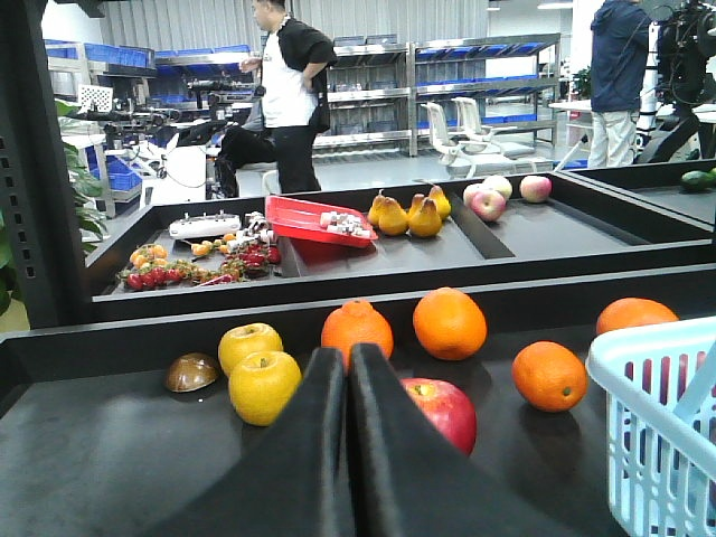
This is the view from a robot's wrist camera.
(1) Which has more distance from the camera: the point at (488, 274) or the point at (209, 324)?
Solution: The point at (488, 274)
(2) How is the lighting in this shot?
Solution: It's brightly lit, with the background looking somewhat washed out.
(3) Determine whether the point at (53, 391) or the point at (642, 358) is closer to the camera.
Solution: The point at (642, 358)
(4) Along the viewing direction, how far away is the basket at (656, 364)?
Solution: Approx. 18.4in
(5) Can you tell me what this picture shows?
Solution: A dark gripper reaches over a black display stand holding assorted fruit and a pale basket, with people and metal shelves of blue bins in the room behind.
